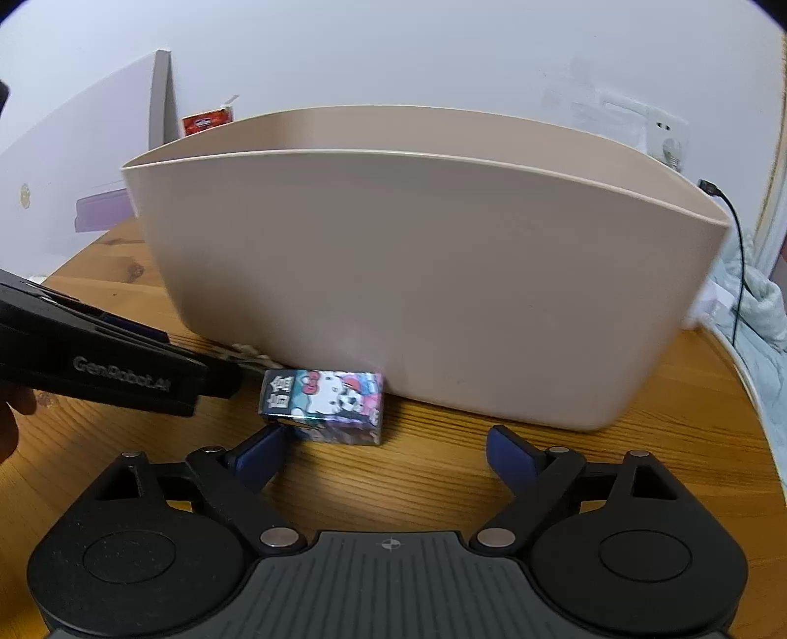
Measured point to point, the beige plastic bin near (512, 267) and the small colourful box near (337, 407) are 8.7 cm apart.
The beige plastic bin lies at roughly 10.4 cm from the camera.
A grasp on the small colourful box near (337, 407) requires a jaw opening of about 3.2 cm.
